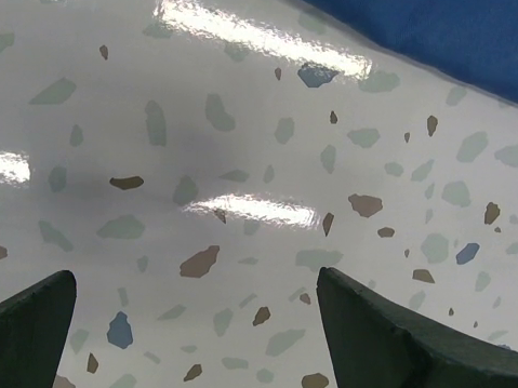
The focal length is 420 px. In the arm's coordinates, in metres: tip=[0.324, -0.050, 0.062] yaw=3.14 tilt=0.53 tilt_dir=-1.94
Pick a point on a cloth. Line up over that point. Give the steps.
Cloth: pixel (466, 8)
Where the gripper would land: (178, 221)
Error right in the image ≈ 0.123 m
Error up in the image ≈ 0.092 m
Image right, in the arm's axes = (cos(yaw), sin(yaw)) = (cos(3.14), sin(3.14)) = (-1.000, 0.002)
Image up, in the arm's axes = (-sin(yaw), cos(yaw)) = (-0.002, -1.000)
Move = error right × image right + error up × image up = 0.123 × (-1.000, 0.002) + 0.092 × (-0.002, -1.000) = (-0.123, -0.092) m
Goal = tip + move = (0.324, -0.050) + (-0.123, -0.092) = (0.201, -0.142) m
Length of the move = √((-0.123)² + (-0.092)²) = 0.154 m
Lined up before the move (within 0.02 m)? 0.154 ≥ 0.02, so no
